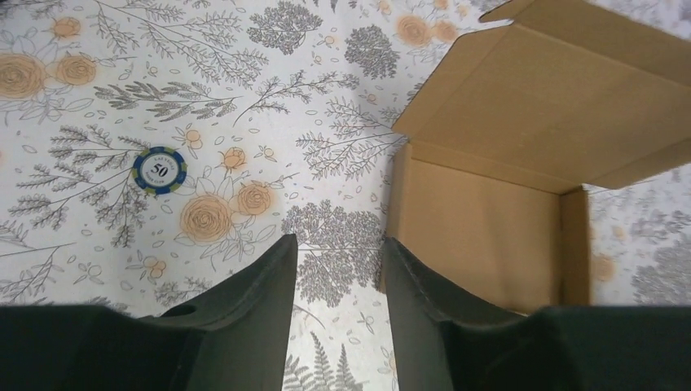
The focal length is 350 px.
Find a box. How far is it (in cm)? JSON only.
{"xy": [547, 110], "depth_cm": 26.1}
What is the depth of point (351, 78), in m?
0.347
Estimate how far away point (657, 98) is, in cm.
23.9
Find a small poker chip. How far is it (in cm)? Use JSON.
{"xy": [159, 169], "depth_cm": 27.9}
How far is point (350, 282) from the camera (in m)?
0.302
